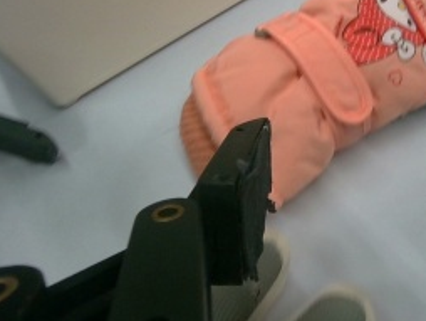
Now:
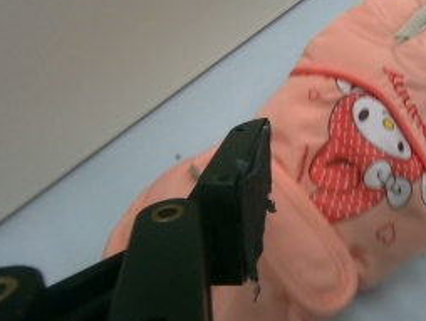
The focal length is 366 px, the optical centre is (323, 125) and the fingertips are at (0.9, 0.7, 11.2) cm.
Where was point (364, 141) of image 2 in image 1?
[383, 15]
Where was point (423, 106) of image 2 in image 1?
out of view
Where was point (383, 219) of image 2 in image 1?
[393, 66]
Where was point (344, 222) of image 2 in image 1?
[366, 65]
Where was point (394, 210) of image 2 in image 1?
[402, 62]
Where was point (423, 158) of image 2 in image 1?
[425, 34]
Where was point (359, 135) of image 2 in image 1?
[380, 11]
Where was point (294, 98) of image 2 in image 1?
out of view
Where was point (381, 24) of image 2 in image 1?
out of view
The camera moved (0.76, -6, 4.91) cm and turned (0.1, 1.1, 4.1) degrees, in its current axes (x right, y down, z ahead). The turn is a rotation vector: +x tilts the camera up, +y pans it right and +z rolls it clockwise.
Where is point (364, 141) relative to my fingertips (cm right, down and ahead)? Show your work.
Same point in image 1: (383, 15)
Lens distortion: small
Without the rotation = (383, 15) rotated by (-0.1, -1.1, -4.1) degrees = (368, 12)
Parallax in y = 12 - 141 = -129 px
Pixels from centre = 12 - 125 = -113 px
Depth = (focal length × move down - pixels from centre × move ahead) / parallax = (366 × (-6) - (-113) × 4.91) / (-129) = (-2196 - (-554.83)) / (-129) = -1641.17 / (-129) = 12.7 cm
Right of the camera = (x - centre x) × depth / focal length = (364 - 323) × 12.7 / 366 = 1.4 cm
Down from the camera = (y - centre y) × depth / focal length = (141 - 125) × 12.7 / 366 = 0.6 cm
Offset = (right, down, depth) - fingertips = (1.4, 0.6, 12.7) - (0.9, 0.7, 11.2) = (0.5, -0.1, 1.5) cm
Between the fingers? maybe
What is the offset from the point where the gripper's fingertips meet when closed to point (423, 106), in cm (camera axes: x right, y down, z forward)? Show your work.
Same point in image 1: out of view, so can't triangulate
Estimated depth ≈ 14.3 cm
Right of the camera = (x - centre x) × depth / focal length = (423 - 323) × 14.3 / 366 = 3.9 cm
Down from the camera = (y - centre y) × depth / focal length = (106 - 125) × 14.3 / 366 = -0.7 cm
Offset = (right, down, depth) - fingertips = (3.9, -0.7, 14.3) - (0.9, 0.7, 11.2) = (3.0, -1.4, 3.1) cm
Between the fingers? no
